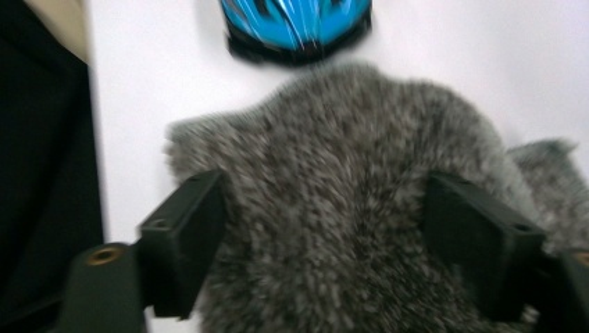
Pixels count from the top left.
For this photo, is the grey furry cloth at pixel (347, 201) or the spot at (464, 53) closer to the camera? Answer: The grey furry cloth at pixel (347, 201)
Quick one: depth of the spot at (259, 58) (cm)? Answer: Roughly 14 centimetres
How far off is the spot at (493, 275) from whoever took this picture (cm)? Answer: Roughly 7 centimetres
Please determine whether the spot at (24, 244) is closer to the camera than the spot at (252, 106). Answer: No
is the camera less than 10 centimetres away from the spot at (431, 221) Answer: Yes
